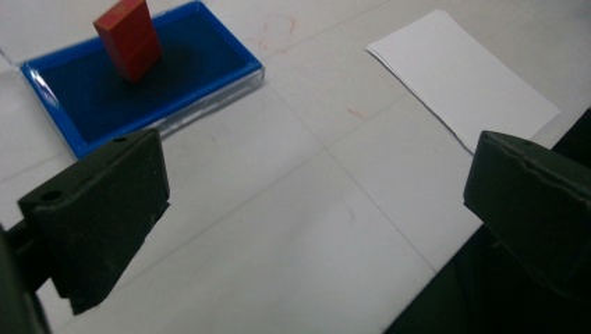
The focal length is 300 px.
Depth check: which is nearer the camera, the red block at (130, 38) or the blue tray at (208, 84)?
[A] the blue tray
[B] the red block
B

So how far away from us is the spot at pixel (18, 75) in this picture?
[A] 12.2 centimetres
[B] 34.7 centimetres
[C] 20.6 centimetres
C

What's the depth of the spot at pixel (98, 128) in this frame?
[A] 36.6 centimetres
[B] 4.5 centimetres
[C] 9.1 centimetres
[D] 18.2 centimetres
D

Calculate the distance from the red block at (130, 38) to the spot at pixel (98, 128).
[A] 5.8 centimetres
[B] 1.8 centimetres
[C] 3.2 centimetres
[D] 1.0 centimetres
A

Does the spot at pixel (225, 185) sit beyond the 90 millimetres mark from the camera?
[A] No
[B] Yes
B

